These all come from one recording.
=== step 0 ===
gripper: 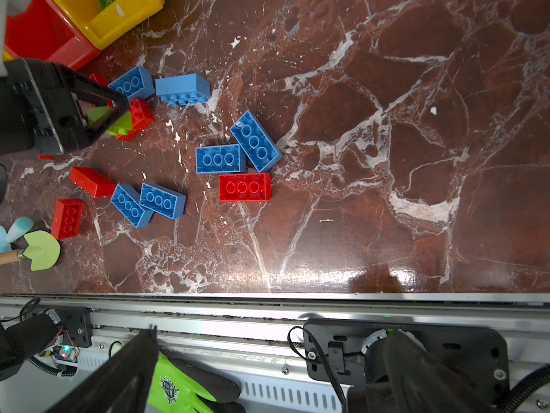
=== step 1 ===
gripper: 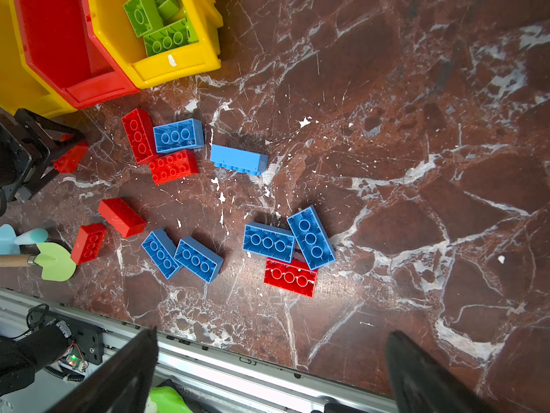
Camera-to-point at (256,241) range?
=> about 29.3 cm
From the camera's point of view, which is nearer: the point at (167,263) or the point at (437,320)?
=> the point at (437,320)
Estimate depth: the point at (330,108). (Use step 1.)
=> about 26.6 cm
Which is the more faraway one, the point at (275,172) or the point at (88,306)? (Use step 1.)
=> the point at (88,306)
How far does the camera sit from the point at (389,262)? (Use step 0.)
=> about 26.5 cm
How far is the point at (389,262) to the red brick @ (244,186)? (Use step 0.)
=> about 18.7 cm
